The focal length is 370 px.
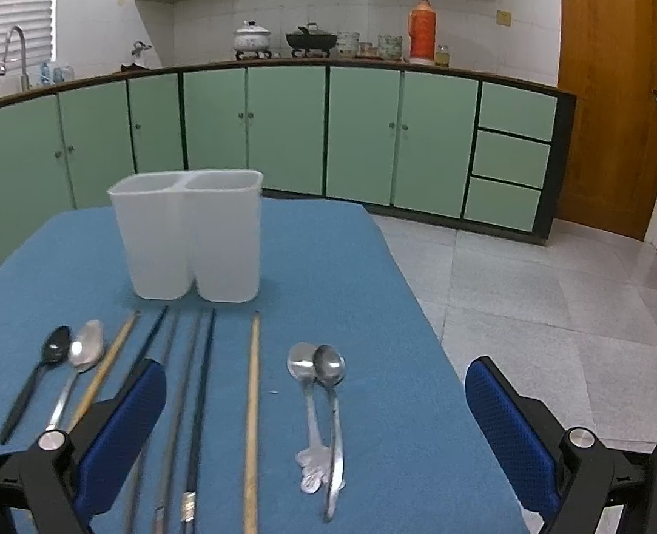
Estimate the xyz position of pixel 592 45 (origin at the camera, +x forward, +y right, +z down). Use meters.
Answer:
(1.492, 1.588, -1.282)

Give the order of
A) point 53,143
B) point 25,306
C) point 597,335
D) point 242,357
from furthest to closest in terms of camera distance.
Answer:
point 53,143
point 597,335
point 25,306
point 242,357

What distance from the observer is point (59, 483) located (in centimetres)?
4.8

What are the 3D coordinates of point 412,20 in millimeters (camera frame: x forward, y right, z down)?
(1454, 412, -1162)

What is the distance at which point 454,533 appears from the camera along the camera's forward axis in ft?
0.570

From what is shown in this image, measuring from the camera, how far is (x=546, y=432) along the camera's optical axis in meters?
0.069

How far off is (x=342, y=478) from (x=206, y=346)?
0.166 meters

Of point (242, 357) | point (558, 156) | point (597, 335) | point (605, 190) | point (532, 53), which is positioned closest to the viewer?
point (242, 357)

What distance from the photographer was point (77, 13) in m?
1.469

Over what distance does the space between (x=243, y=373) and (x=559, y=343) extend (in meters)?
1.181

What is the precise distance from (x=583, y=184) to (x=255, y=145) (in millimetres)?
2045

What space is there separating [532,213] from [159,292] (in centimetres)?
175.9

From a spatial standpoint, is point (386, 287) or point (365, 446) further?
point (386, 287)

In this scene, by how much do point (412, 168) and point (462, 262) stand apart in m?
0.539

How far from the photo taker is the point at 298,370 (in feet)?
0.961

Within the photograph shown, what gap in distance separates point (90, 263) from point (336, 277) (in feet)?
1.067

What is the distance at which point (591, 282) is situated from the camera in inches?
55.87

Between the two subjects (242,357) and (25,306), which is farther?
(25,306)

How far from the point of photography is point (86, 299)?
1.171 feet

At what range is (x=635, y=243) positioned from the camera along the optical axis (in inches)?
72.87

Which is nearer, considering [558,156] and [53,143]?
[53,143]

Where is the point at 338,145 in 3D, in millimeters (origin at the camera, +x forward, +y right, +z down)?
(1820, 52, -615)

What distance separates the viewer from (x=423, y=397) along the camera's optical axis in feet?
0.899
